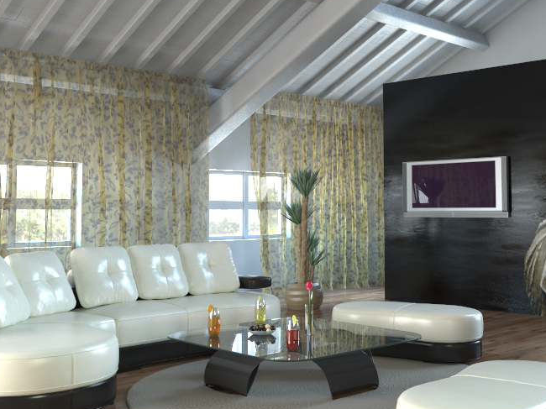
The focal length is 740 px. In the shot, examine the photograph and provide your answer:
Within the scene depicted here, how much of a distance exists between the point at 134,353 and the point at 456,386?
2.66 meters

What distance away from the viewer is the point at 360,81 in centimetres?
1007

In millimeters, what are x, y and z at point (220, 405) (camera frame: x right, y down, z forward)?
(-280, 1074, 4075)

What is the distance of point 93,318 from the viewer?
4835 millimetres

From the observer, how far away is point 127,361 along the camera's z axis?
4995 mm

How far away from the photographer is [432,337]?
5109 mm

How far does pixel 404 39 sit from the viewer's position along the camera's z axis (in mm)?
9361

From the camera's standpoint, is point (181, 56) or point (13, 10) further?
point (181, 56)

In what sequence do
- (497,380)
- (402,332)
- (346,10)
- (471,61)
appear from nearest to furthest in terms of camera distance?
(497,380) < (402,332) < (346,10) < (471,61)

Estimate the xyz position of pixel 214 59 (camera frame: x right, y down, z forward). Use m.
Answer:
(-0.66, -1.64, 8.37)

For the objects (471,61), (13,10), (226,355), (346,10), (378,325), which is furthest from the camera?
(471,61)

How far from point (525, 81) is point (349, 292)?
363 centimetres

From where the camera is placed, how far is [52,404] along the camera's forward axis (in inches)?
148

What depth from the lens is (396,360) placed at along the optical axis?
522 cm

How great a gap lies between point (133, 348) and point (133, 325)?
0.15 m

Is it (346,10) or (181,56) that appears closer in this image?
(346,10)

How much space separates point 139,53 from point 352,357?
477 cm

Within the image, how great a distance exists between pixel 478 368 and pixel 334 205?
13.8m

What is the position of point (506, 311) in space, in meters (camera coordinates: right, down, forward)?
(2.44, 1.12, 7.77)

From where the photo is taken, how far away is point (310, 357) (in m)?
3.87

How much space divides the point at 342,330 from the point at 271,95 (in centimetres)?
422

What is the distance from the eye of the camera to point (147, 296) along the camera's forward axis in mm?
5607

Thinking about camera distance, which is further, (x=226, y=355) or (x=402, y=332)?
(x=402, y=332)
